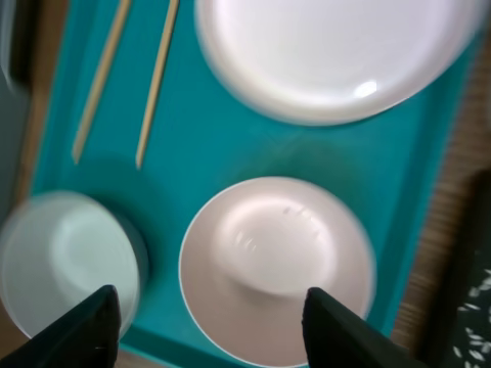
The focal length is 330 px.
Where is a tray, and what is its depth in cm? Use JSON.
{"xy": [220, 144], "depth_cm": 26.5}
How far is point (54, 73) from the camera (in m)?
0.303
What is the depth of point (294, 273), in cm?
24.3
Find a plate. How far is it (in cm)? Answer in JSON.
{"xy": [322, 60], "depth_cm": 24.2}
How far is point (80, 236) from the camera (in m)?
0.289
